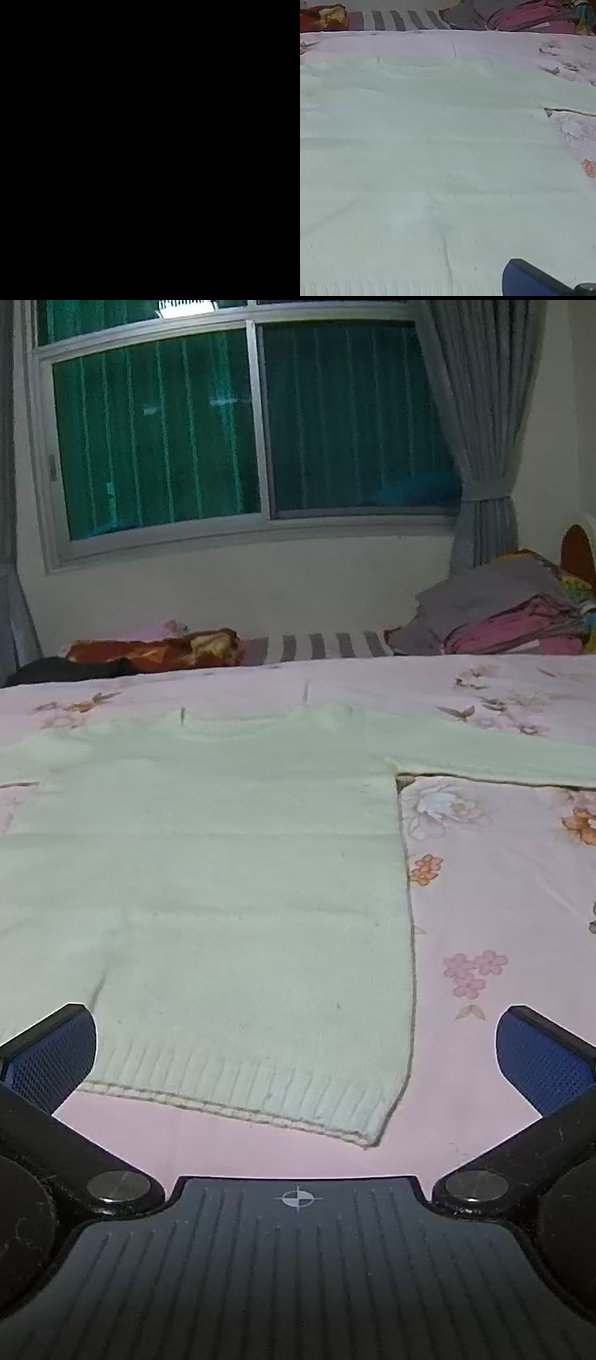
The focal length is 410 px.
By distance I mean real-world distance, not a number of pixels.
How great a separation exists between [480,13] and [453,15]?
0.25 m

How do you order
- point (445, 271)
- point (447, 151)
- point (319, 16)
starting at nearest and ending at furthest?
point (445, 271)
point (447, 151)
point (319, 16)

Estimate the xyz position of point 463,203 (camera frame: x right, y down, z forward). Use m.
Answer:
(0.016, 0.054, 0.402)

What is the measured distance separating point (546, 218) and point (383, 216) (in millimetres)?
158

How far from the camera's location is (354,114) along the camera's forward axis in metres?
0.54

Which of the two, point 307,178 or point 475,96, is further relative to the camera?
point 475,96

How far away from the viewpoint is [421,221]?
37.3 cm

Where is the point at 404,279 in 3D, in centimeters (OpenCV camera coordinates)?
(-3.3, 10.4, 31.0)

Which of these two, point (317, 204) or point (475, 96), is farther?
point (475, 96)

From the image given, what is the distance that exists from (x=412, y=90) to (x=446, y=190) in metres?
0.25

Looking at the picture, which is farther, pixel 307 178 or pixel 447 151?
pixel 447 151

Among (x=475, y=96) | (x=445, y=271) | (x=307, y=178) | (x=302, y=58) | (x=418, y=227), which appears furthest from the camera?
(x=302, y=58)

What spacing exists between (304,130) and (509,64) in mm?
435

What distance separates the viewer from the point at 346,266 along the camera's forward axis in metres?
0.32

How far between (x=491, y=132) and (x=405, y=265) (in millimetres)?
255

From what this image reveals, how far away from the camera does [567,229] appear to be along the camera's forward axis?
376mm

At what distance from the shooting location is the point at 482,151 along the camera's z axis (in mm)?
491

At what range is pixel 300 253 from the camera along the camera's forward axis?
1.058ft

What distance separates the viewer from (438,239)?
0.35 metres

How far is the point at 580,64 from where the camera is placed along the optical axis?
834 mm

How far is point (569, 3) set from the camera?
172.2 cm

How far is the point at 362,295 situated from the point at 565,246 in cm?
18.5

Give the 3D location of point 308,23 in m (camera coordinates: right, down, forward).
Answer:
(-0.555, -0.518, 1.547)
